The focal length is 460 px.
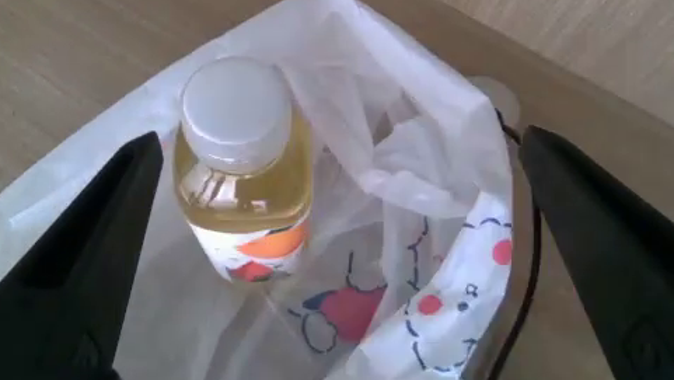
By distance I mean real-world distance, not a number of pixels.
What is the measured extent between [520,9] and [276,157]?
317mm

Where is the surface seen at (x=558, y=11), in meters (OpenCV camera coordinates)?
(0.177, -0.143, 0.368)

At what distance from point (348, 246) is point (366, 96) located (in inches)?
3.84

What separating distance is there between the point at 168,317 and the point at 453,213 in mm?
179

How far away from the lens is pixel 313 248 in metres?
0.298

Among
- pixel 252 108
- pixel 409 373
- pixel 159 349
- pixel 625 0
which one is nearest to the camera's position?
pixel 252 108

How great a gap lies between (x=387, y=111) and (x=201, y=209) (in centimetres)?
14.5

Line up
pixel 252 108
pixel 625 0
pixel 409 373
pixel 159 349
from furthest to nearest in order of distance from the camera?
1. pixel 625 0
2. pixel 159 349
3. pixel 409 373
4. pixel 252 108

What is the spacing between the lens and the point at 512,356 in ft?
0.967

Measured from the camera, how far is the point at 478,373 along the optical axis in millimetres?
286

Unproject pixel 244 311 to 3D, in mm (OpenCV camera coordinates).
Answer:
(-57, 74, 277)

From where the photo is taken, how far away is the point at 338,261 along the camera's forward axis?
0.297 m

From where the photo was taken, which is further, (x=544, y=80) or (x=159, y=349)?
(x=544, y=80)

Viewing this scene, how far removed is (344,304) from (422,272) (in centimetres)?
5.2

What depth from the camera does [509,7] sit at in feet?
1.280

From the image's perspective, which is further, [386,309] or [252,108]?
[386,309]

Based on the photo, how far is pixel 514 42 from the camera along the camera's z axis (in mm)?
409

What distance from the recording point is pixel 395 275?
0.286 metres

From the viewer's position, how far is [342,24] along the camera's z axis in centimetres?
25.2

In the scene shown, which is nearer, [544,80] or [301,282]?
[301,282]

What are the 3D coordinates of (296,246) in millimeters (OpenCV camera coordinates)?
(-22, 29, 239)

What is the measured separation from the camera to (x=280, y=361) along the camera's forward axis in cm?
26.8

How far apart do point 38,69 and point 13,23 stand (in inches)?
2.33
